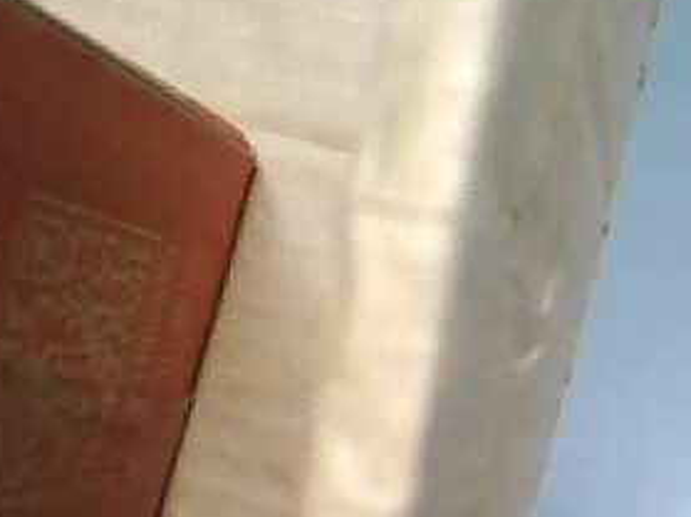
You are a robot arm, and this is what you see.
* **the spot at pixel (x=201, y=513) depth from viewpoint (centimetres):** 27.0
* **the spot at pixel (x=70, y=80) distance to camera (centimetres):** 20.9
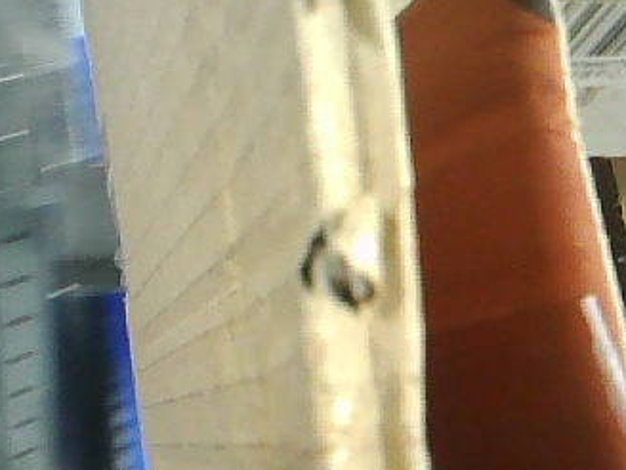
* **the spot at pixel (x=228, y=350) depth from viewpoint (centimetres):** 12.2
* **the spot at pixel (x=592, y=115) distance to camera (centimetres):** 26.0
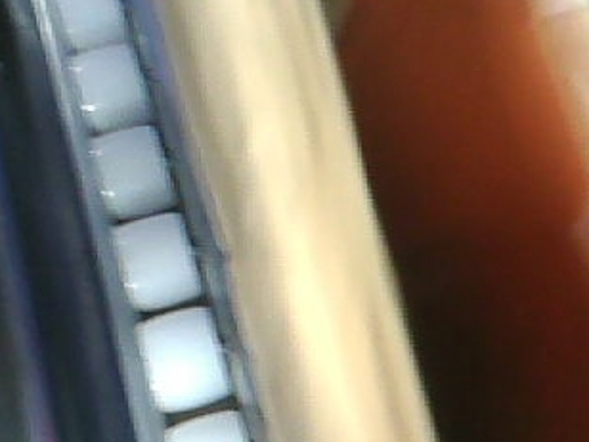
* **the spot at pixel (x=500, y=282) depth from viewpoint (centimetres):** 16.9
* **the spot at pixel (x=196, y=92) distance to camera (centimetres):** 8.9
